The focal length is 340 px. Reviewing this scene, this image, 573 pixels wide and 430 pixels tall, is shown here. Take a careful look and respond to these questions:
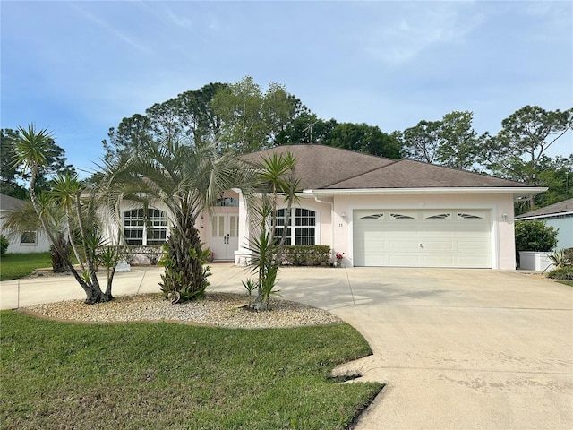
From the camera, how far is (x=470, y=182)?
13.3 meters

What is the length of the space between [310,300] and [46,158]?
20.8 feet

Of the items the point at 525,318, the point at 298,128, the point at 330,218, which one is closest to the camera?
the point at 525,318

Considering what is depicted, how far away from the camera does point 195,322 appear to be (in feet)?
18.8

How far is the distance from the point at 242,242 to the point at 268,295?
8.69 meters

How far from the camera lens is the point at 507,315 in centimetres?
623

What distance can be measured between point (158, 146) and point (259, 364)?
454cm

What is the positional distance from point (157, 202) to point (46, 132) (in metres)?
2.45

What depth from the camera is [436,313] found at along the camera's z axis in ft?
21.0

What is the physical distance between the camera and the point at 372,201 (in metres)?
13.8

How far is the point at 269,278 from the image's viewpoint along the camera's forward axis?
6.30 meters

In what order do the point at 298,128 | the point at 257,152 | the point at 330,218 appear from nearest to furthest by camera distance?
the point at 330,218, the point at 257,152, the point at 298,128

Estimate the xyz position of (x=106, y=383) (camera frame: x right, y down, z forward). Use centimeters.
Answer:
(-203, 190, 384)

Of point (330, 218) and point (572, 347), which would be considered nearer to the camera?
point (572, 347)

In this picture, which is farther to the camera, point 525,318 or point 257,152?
point 257,152

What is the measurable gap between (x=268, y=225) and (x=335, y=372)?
3296 mm

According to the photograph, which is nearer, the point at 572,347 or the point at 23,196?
the point at 572,347

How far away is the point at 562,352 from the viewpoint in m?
4.49

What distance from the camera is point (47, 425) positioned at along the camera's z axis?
10.1ft

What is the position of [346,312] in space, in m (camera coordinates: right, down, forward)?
(1.13, 1.85, 6.48)

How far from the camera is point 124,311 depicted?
6.48 meters

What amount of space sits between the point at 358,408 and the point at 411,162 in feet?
47.8

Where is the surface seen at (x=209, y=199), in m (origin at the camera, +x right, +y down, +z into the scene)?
(-1.34, -0.27, 5.96)
